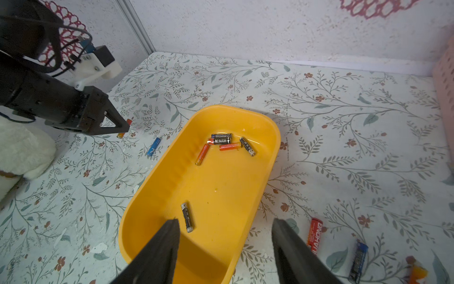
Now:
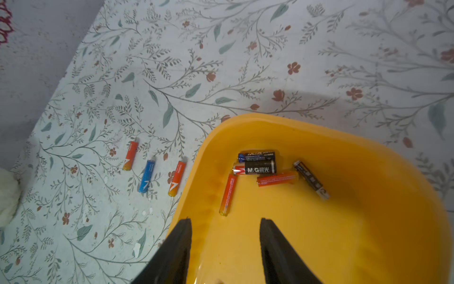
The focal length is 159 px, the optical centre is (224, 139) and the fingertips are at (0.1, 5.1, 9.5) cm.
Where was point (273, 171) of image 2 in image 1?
[228, 141]
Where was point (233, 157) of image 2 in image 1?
[208, 134]
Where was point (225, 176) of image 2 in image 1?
[202, 145]
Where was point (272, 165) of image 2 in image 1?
[228, 138]
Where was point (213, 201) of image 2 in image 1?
[192, 157]
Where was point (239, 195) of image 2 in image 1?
[208, 155]
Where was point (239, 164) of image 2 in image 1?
[211, 138]
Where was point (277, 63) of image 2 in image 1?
[241, 95]
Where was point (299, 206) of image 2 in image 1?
[239, 159]
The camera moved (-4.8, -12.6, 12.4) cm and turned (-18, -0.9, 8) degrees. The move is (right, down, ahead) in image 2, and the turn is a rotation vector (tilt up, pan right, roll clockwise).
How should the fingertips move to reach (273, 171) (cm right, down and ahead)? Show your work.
Match in image 1: (228, 141)
Lens distortion: small
Corrected for the turn = (228, 141) rotated by (18, 0.9, -8) degrees = (227, 89)
Shift in y = 89 − 171 = -82 px
Pixels from centre = 89 − 139 = -50 px
Depth = (focal length × move down − pixels from centre × move ahead) ÷ shift = (159 × (-12.6) − (-50) × 12.4) ÷ (-82) = (-2003.4 − (-620)) ÷ (-82) = -1383.4 ÷ (-82) = 16.9 cm
Right of the camera ≈ 5.1 cm
Down from the camera ≈ 3.2 cm
Offset = (right, down, depth) − fingertips = (5.1, 3.2, 16.9) − (0.1, 5.1, 9.5) = (5.0, -1.9, 7.4) cm
Between the fingers? no
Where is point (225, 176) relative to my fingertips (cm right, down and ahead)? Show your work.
Match in image 1: (202, 145)
Lens distortion: small
Corrected for the turn = (202, 145) rotated by (18, 0.9, -8) degrees = (201, 97)
Shift in y = 97 − 176 = -79 px
Pixels from centre = 97 − 139 = -42 px
Depth = (focal length × move down − pixels from centre × move ahead) ÷ shift = (159 × (-12.6) − (-42) × 12.4) ÷ (-79) = (-2003.4 − (-520.8)) ÷ (-79) = -1482.6 ÷ (-79) = 18.8 cm
Right of the camera ≈ 0.0 cm
Down from the camera ≈ 4.1 cm
Offset = (right, down, depth) − fingertips = (0.0, 4.1, 18.8) − (0.1, 5.1, 9.5) = (-0.1, -1.0, 9.3) cm
Between the fingers? no
